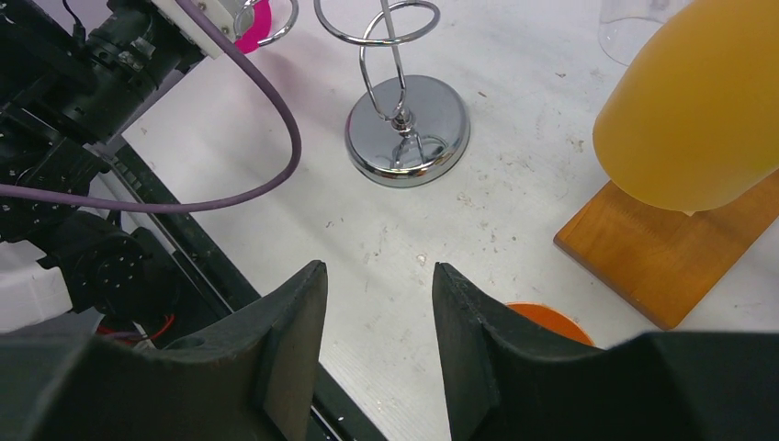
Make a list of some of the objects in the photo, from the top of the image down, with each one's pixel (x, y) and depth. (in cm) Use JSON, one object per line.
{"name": "yellow cup", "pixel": [692, 124], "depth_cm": 16.1}
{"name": "silver metal cup rack", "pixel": [407, 130], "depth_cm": 45.5}
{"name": "brown wooden board", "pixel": [663, 263], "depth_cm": 34.4}

